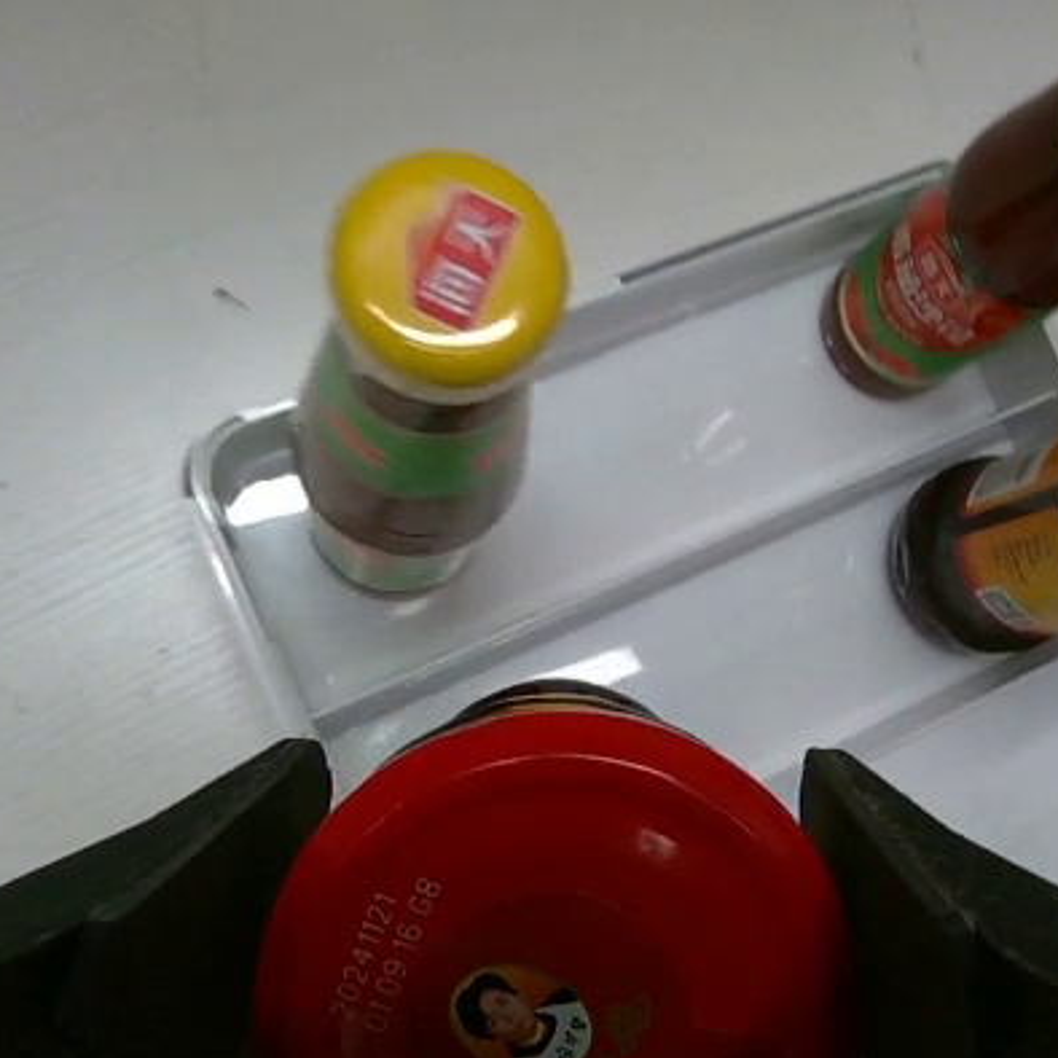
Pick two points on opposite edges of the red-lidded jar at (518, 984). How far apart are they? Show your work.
Real span ≈ 6.2 cm
Edge pixels: (259, 984), (852, 984)
Apparent span = 852 - 259 = 593 px
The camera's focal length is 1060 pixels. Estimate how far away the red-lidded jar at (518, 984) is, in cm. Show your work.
Depth = focal length * real span / apparent span = 1060 * 6.2 / 593 = 11.1 cm
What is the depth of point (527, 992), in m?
0.109
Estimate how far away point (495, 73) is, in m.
0.354
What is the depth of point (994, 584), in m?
0.312
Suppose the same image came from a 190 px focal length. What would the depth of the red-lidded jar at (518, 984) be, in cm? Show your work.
Depth = focal length * real span / apparent span = 190 * 6.2 / 593 = 2.0 cm
